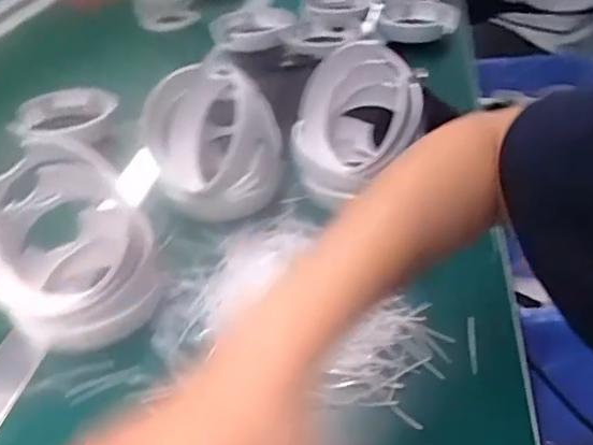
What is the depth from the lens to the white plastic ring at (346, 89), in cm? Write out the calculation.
Edge pixels: (296, 165), (408, 65)
Real size across the view ~ 14.4 cm
Size in the image = sqrt((408 - 296)**2 + (165 - 65)**2) = 150 px
Focal length ~ 610 px
Distance = focal length * real size / size in the image = 610 * 14.4 / 150 = 58.6 cm
